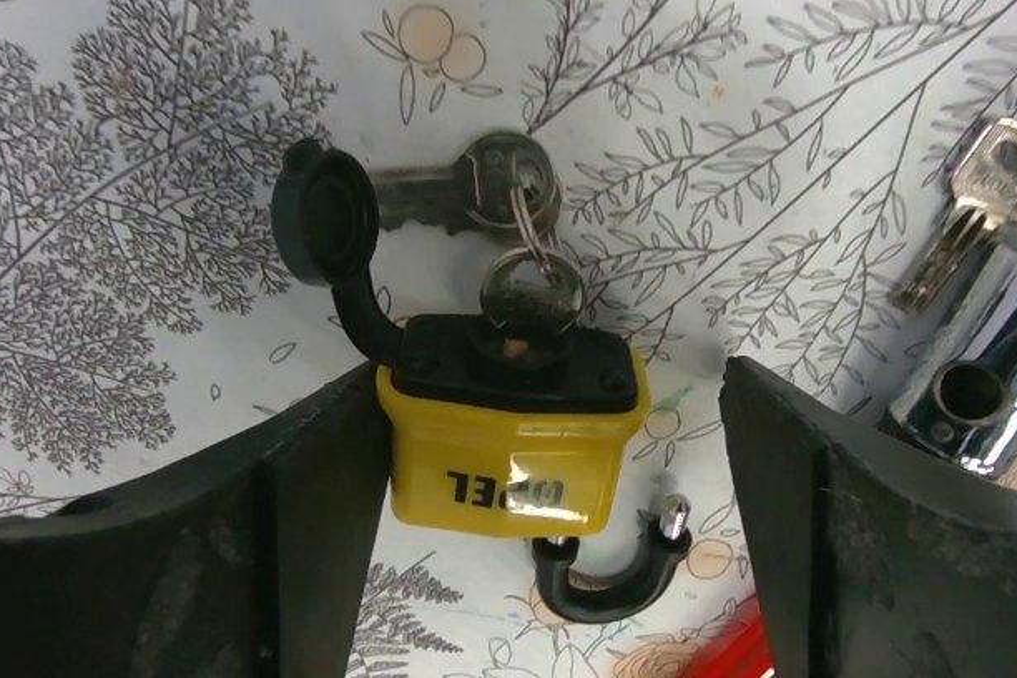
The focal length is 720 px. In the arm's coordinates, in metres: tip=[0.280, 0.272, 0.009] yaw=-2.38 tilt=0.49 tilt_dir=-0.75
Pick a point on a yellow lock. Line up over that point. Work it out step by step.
Yellow lock: pixel (501, 474)
Going straight down, the gripper lands at: (559, 375)
Error right in the picture ≈ -0.010 m
Error up in the picture ≈ -0.007 m
Picture right, in the arm's axes = (cos(yaw), sin(yaw)) = (cos(-2.38), sin(-2.38)) = (-0.724, -0.690)
Picture up, in the arm's axes = (-sin(yaw), cos(yaw)) = (0.690, -0.724)
Move = error right × picture right + error up × picture up = -0.010 × (-0.724, -0.690) + (-0.007) × (0.690, -0.724) = (0.002, 0.012) m
Goal = tip + move = (0.280, 0.272) + (0.002, 0.012) = (0.282, 0.284) m
Distance to move = √(0.002² + 0.012²) = 0.012 m
Already lined up (within 0.02 m)? 0.012 < 0.02, so yes
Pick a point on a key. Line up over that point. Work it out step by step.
Key: pixel (1004, 147)
Going straight down, the gripper lands at: (559, 375)
Error right in the picture ≈ 0.083 m
Error up in the picture ≈ 0.047 m
Picture right, in the arm's axes = (cos(yaw), sin(yaw)) = (cos(-2.38), sin(-2.38)) = (-0.724, -0.690)
Picture up, in the arm's axes = (-sin(yaw), cos(yaw)) = (0.690, -0.724)
Move = error right × picture right + error up × picture up = 0.083 × (-0.724, -0.690) + 0.047 × (0.690, -0.724) = (-0.028, -0.091) m
Goal = tip + move = (0.280, 0.272) + (-0.028, -0.091) = (0.252, 0.181) m
Distance to move = √((-0.028)² + (-0.091)²) = 0.095 m
Already lined up (within 0.02 m)? 0.095 ≥ 0.02, so no
